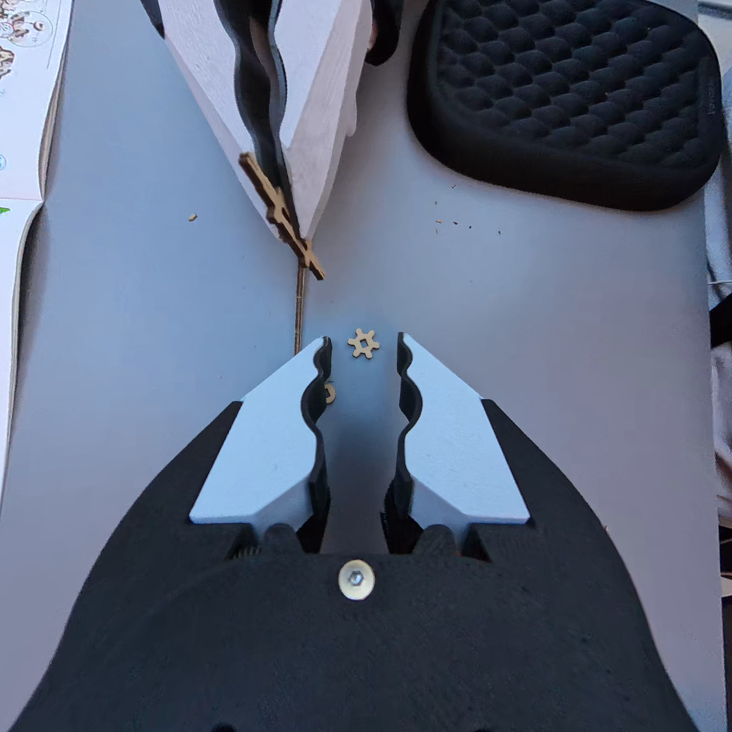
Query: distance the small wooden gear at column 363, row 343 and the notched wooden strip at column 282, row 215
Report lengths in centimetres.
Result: ~7.7 centimeters
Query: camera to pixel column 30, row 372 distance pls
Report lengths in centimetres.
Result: ~14.1 centimeters
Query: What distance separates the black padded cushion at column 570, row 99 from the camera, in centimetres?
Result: ~16.7 centimeters
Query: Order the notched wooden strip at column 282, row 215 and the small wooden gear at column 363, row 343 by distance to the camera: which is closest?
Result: The notched wooden strip
